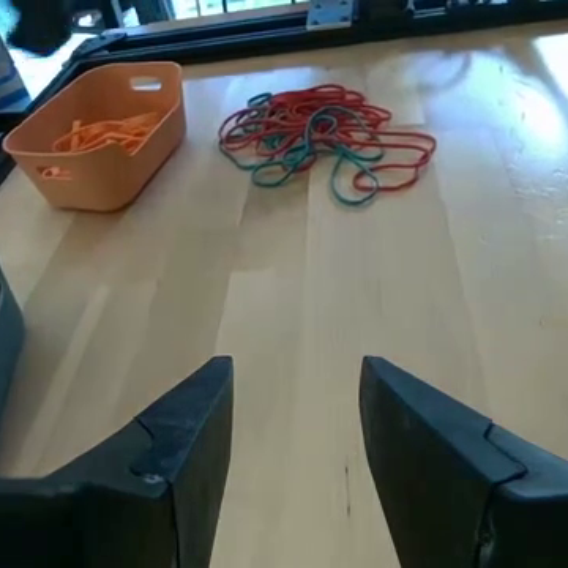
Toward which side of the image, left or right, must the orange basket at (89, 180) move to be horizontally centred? Right
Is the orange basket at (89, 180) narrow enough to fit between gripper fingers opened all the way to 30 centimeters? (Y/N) Y
